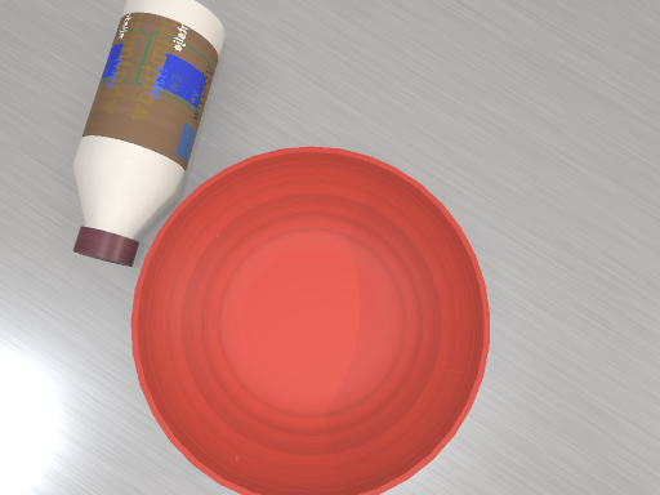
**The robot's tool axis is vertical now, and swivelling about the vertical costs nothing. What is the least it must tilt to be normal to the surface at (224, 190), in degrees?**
55

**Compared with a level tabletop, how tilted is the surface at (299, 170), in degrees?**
50

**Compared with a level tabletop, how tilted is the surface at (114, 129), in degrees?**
7

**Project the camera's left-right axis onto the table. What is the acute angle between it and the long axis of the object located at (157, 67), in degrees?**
77

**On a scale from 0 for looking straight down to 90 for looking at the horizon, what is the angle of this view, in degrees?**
10

